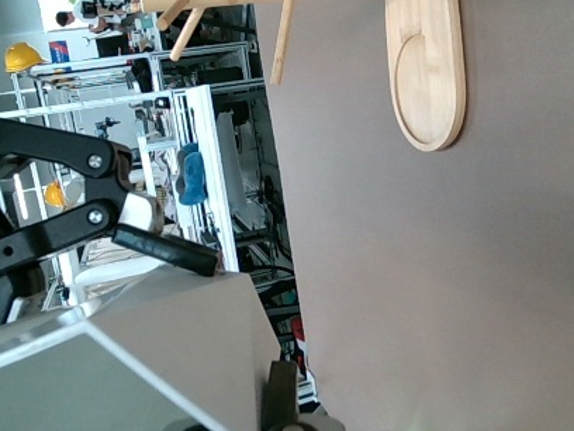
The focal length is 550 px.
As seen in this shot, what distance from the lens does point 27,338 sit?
0.143 metres

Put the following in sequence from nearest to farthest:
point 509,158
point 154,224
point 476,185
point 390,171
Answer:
point 154,224 → point 509,158 → point 476,185 → point 390,171

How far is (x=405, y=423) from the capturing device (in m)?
0.857

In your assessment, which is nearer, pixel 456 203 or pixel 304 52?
pixel 456 203

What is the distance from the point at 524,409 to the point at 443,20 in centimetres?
39.9

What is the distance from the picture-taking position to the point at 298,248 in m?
1.273

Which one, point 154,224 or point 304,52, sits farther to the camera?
point 304,52

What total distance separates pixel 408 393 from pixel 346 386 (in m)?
0.313

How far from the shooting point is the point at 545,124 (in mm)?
442

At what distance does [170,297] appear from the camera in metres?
0.159

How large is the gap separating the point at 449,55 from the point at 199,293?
451 mm

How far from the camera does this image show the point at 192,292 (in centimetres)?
16.4

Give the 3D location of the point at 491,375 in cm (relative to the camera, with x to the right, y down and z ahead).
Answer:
(22.4, 17.4, 59.5)

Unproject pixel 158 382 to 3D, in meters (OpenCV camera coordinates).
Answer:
(-0.031, 0.040, 0.132)

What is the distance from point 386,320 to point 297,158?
420 millimetres

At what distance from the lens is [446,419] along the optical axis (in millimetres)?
720

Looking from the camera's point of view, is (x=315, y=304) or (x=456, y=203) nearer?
(x=456, y=203)

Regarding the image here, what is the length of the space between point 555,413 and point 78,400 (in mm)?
496

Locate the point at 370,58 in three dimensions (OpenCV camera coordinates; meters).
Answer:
(0.113, -0.212, 0.724)

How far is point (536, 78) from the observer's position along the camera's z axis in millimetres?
439

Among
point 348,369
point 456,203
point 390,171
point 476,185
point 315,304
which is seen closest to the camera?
point 476,185

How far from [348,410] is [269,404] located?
3.516 feet

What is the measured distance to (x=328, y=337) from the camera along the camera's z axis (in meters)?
1.183
